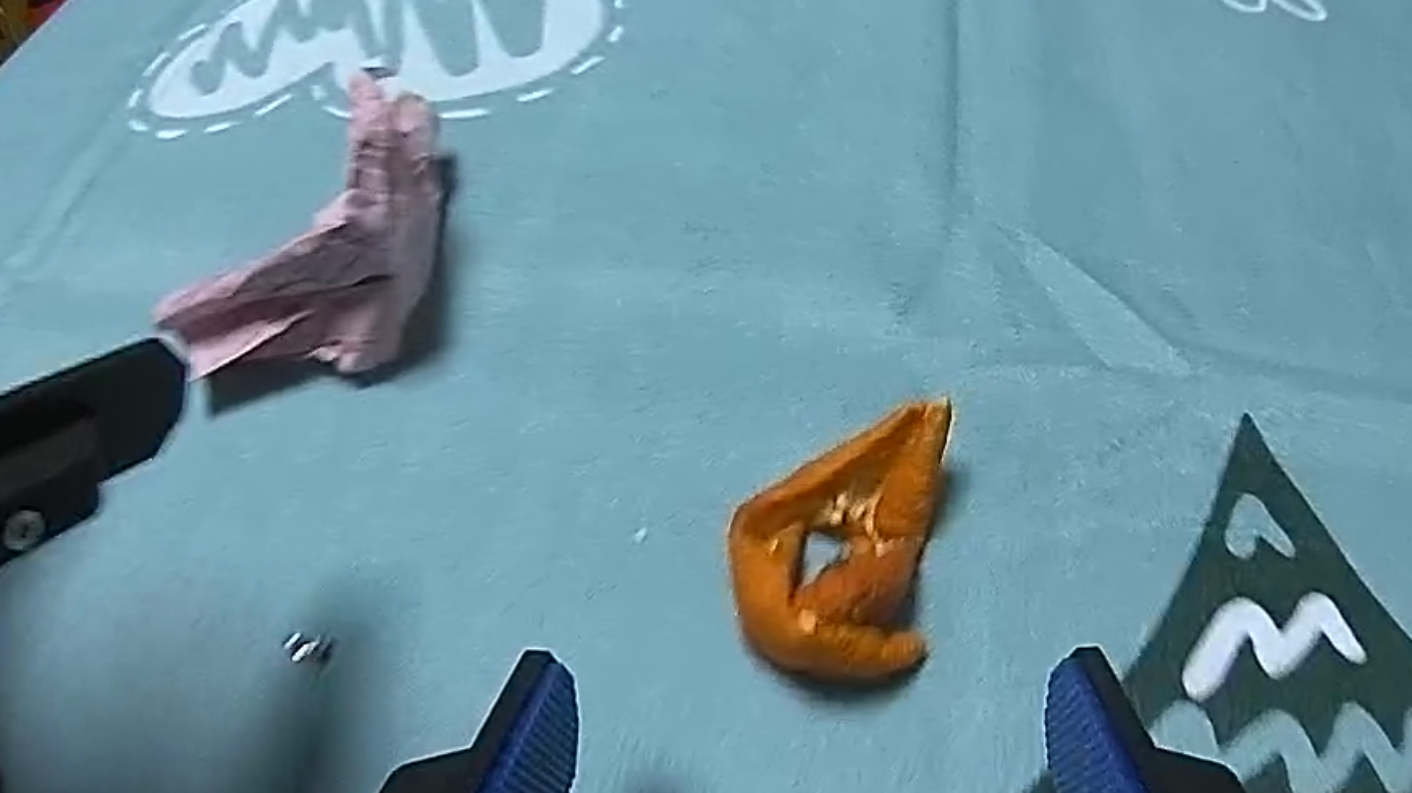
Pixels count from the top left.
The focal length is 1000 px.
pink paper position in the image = (361, 259)
